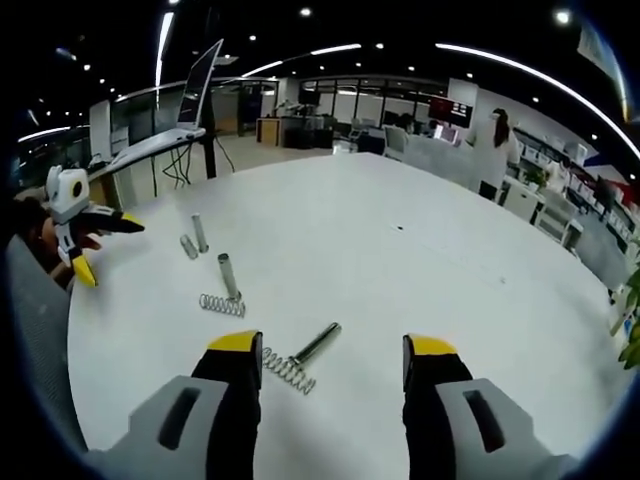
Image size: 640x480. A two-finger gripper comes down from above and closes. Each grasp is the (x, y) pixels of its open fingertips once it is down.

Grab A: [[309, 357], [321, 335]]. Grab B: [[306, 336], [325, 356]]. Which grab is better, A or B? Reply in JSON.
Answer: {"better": "B", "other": "too_narrow"}

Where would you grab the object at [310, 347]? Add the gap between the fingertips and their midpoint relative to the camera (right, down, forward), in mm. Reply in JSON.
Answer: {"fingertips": [[305, 333], [329, 356]], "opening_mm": 33, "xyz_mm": [-11, 93, 179]}

